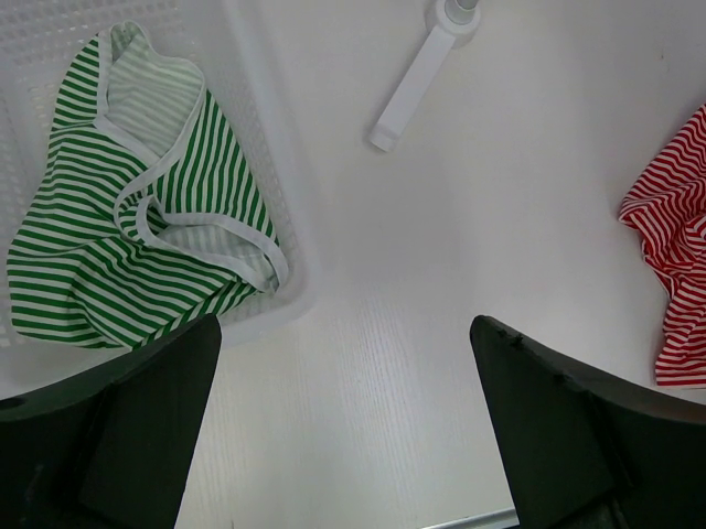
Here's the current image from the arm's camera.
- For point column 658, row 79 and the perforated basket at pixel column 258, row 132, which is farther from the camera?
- Point column 658, row 79
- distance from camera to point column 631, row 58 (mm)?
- 534mm
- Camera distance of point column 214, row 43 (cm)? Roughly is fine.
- 41cm
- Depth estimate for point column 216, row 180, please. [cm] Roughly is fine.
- 41cm
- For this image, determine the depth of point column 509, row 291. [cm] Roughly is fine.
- 48cm
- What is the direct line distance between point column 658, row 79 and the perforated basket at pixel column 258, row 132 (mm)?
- 510mm
